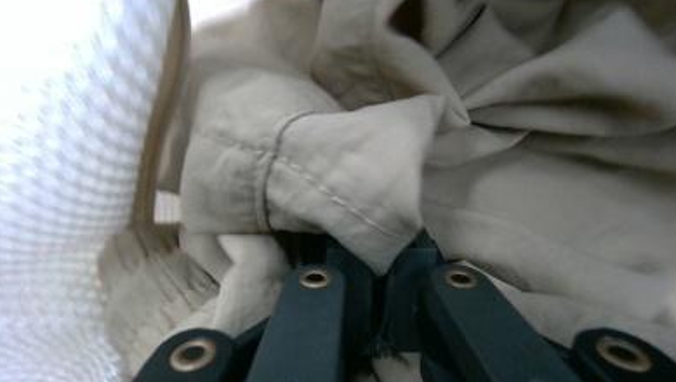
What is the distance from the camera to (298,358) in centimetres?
5.6

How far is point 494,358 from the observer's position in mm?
56

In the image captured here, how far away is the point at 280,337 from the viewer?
2.39 inches

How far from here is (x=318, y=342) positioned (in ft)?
0.195

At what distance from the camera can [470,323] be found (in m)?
0.063

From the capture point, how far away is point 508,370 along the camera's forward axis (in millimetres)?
54

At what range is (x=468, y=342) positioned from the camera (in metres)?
0.060

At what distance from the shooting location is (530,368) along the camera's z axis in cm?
5.4

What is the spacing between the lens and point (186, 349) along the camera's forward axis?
0.058 metres
